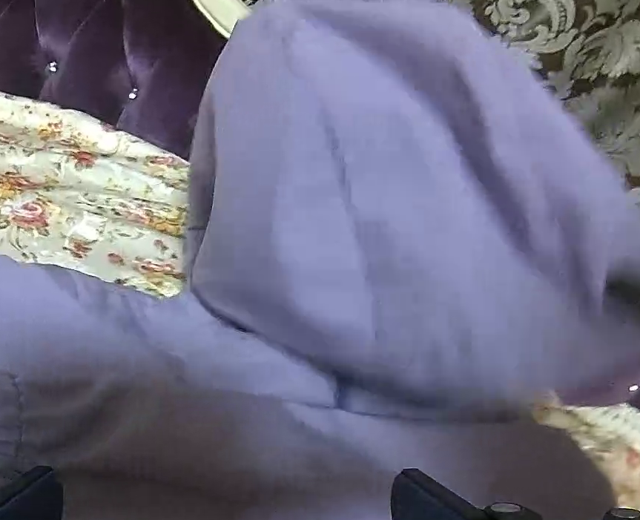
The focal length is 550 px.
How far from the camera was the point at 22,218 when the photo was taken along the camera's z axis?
31.4cm

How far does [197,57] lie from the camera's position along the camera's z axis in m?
0.546

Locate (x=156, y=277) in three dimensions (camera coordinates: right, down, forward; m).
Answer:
(-0.105, 0.010, 0.346)

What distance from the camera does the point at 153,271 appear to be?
35.0 centimetres

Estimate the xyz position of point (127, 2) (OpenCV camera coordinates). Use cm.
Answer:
(-19.0, -28.2, 52.0)

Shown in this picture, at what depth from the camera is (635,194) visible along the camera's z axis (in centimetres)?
55.0

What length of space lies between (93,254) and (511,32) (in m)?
0.443

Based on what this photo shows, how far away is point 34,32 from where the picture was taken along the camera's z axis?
0.507 meters

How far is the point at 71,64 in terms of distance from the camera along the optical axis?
52.8 centimetres

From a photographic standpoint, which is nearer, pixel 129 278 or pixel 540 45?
pixel 129 278

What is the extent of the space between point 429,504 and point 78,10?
58.2 cm

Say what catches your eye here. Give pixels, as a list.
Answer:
- single lavender hooded jacket [235,446]

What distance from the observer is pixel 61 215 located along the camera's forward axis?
0.339 metres

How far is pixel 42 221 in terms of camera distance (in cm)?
32.4

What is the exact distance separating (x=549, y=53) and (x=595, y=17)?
66 mm

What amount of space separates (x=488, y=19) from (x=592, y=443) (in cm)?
42.2
